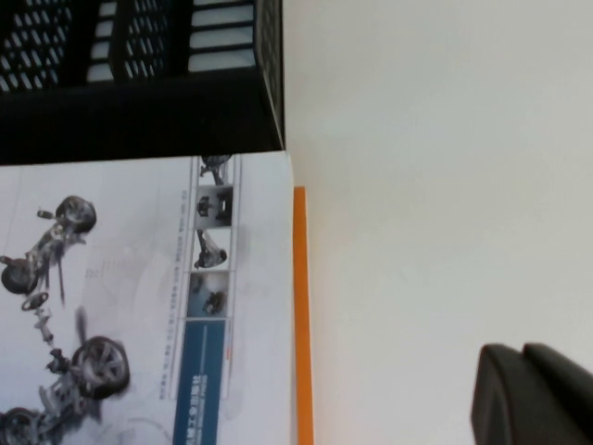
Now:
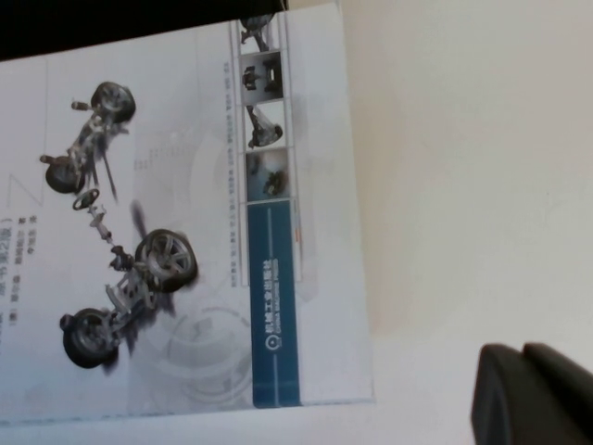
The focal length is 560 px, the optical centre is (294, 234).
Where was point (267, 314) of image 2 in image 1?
[189, 430]
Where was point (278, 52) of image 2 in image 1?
[231, 187]
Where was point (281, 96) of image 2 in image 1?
[229, 225]
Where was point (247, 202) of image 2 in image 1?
[186, 318]
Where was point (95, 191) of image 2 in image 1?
[45, 294]
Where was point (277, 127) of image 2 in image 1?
[222, 252]
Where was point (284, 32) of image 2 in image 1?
[239, 171]
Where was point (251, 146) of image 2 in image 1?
[197, 266]
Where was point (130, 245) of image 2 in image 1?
[69, 349]
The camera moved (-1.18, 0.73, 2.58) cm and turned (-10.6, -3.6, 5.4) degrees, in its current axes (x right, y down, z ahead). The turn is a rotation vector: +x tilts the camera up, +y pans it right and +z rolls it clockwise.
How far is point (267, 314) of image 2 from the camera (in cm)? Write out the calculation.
Match in image 1: (189, 430)
Lens distortion: small
Without the rotation = (189, 430) rotated by (10.6, 3.6, -5.4) degrees = (242, 325)
Shift in x = 242 − 267 = -25 px
Pixels from centre = 242 − 294 = -52 px
Depth = (focal length × move right − pixels from centre × move ahead) ÷ shift = (560 × (-1.18) − (-52) × 2.58) ÷ (-25) = (-660.8 − (-134.16)) ÷ (-25) = -526.64 ÷ (-25) = 21.1 cm
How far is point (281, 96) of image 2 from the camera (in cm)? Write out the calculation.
Match in image 1: (229, 225)
Lens distortion: small
Without the rotation = (229, 225) rotated by (10.6, 3.6, -5.4) degrees = (258, 125)
Shift in y = 125 − 96 = 29 px
Pixels from centre = 125 − 234 = -109 px
Depth = (focal length × move down − pixels from centre × move ahead) ÷ shift = (560 × 0.73 − (-109) × 2.58) ÷ 29 = (408.8 − (-281.22)) ÷ 29 = 690.02 ÷ 29 = 23.8 cm
